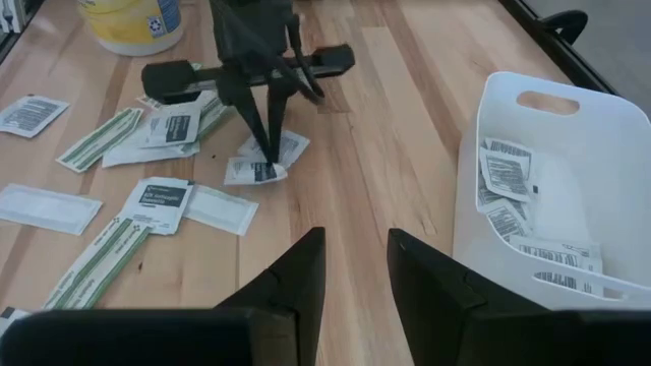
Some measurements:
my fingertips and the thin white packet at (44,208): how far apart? It's 305 mm.
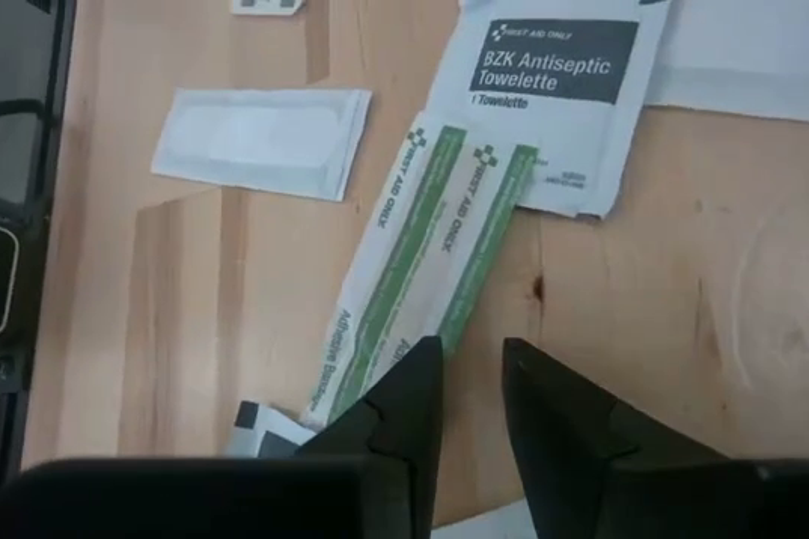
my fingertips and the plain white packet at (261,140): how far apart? It's 94 mm.
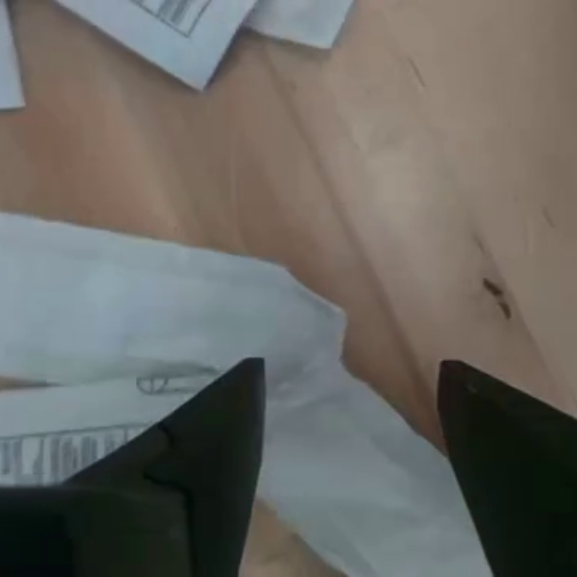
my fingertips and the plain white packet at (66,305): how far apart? It's 65 mm.
